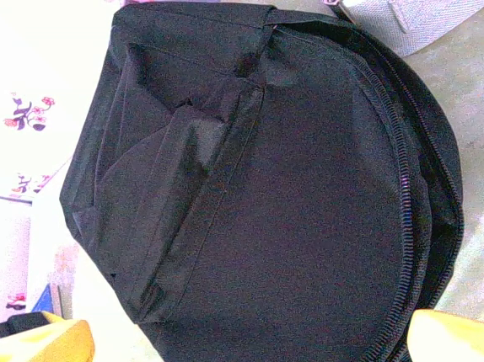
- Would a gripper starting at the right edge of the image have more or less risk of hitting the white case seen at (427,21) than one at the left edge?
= more
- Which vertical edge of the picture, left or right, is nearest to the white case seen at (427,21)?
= right
